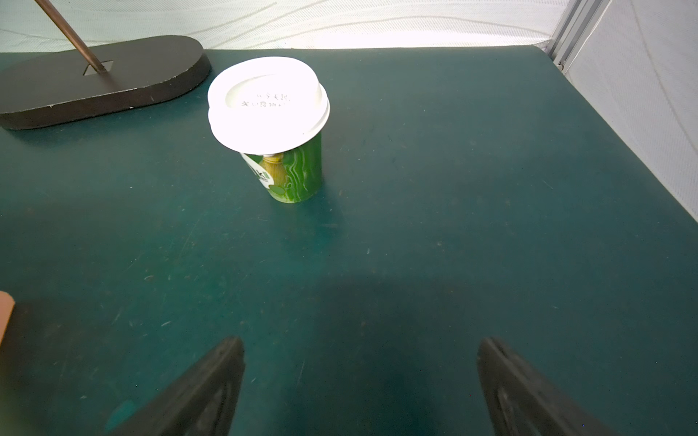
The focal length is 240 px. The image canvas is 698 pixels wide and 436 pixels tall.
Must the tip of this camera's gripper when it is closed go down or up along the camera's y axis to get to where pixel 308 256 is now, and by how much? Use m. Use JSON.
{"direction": "up", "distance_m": 0.022}

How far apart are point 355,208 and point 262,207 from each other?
0.075m

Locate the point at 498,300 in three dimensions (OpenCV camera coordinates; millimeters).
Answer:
(92, 53, 158)

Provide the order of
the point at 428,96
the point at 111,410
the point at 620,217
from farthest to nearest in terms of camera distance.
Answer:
the point at 428,96, the point at 620,217, the point at 111,410

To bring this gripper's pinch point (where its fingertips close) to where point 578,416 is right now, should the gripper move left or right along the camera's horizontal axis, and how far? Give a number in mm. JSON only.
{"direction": "right", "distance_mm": 54}

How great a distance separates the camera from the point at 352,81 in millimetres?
305

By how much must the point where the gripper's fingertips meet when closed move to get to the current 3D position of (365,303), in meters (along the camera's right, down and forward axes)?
(0.005, 0.004, 0.061)

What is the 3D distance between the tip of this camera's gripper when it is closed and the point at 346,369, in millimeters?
52

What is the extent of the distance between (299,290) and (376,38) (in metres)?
0.349

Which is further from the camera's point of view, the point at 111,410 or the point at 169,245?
the point at 169,245

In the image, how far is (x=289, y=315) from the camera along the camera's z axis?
0.152 metres

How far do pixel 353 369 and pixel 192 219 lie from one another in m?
0.157

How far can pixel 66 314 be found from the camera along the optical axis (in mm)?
151

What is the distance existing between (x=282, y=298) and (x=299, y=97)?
4.66 inches

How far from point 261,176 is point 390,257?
0.107m

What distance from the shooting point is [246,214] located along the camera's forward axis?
194 millimetres

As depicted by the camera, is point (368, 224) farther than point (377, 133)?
No

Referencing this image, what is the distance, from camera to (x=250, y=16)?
33.9 centimetres

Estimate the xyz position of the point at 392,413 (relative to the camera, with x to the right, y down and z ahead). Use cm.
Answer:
(1.8, 9.6, 12.6)

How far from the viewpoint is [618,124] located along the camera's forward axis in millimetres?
293

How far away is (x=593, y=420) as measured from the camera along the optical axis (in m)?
0.060

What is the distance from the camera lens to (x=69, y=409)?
12.6 cm

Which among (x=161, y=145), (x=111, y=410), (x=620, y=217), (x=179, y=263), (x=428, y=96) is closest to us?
(x=111, y=410)

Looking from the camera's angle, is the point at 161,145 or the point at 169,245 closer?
the point at 169,245

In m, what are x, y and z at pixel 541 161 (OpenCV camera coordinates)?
(0.172, -0.045, 0.229)

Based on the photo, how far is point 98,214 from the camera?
192mm

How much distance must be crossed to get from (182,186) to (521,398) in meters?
0.251
